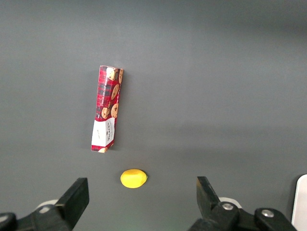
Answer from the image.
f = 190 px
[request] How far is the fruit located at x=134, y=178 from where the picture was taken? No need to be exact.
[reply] 22 inches.
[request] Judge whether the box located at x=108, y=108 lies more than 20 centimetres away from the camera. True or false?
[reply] True.
